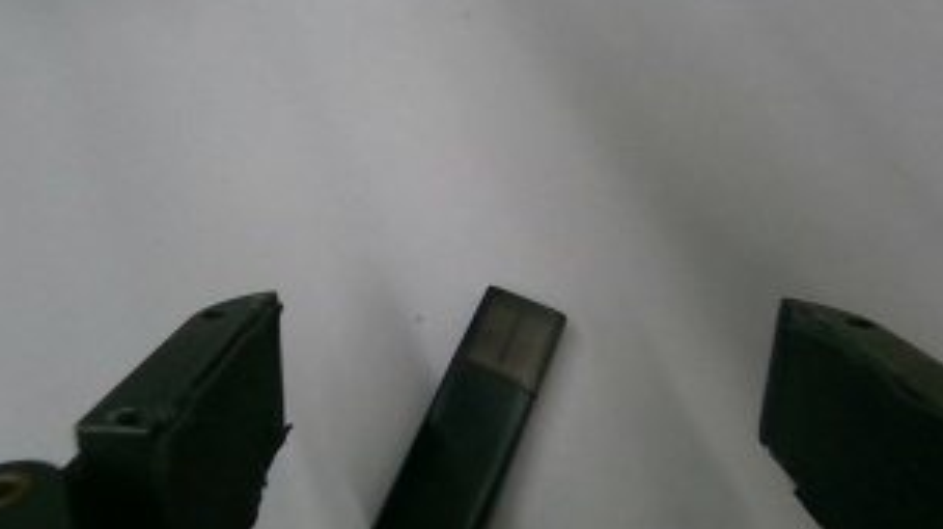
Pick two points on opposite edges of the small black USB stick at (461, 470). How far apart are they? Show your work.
True span ≈ 1.6 cm
Endpoints: (413, 447), (500, 489)
Span in the image = √((500 - 413)² + (489 - 447)²) = 97 px
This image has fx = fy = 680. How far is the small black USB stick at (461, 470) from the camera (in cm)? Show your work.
Depth = focal length × true span / span in the image = 680 × 1.6 / 97 = 11.2 cm
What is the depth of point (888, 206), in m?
0.13
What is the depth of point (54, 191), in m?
0.15
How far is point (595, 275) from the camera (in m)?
0.13
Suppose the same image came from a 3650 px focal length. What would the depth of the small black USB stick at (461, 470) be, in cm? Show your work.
Depth = focal length × true span / span in the image = 3650 × 1.6 / 97 = 60.2 cm
